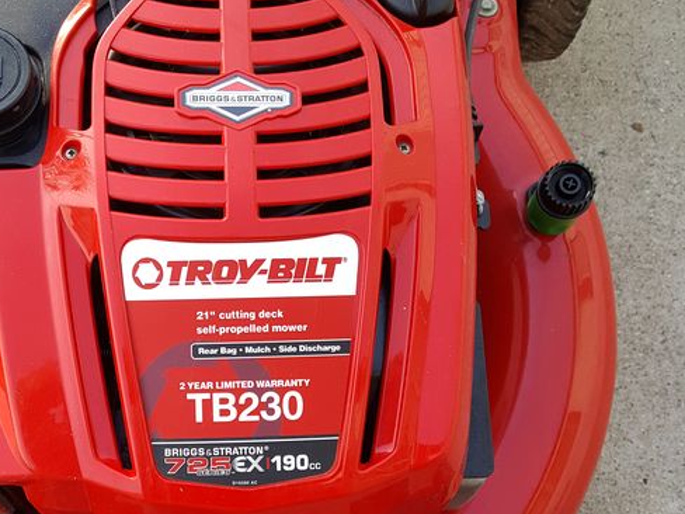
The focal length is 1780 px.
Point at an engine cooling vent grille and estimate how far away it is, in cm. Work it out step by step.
Position in the image: (216, 153)
Opposite edges: (103, 96), (369, 108)
Apparent size = sqrt((369 - 103)^2 + (108 - 96)^2) = 266 px
Physical size: about 16.5 cm
Distance = focal length * physical size / apparent size = 1780 * 16.5 / 266 = 110.4 cm
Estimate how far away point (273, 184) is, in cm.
107.6
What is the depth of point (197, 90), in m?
1.096
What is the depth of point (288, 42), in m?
1.116
